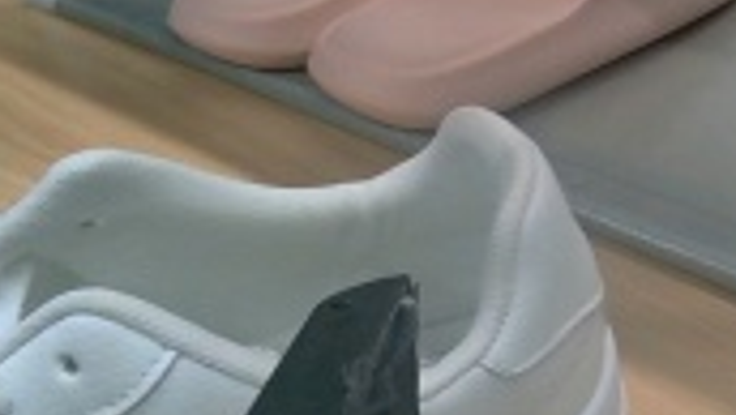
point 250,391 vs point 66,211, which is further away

point 66,211

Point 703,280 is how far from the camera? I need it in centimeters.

29.2 cm

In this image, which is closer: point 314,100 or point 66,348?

point 66,348

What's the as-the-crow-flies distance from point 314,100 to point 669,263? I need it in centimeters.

17.7 cm

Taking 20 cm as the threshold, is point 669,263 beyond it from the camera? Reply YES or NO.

YES

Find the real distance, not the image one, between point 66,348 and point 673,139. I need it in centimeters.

25.0 cm

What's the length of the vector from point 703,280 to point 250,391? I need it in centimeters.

17.3 cm

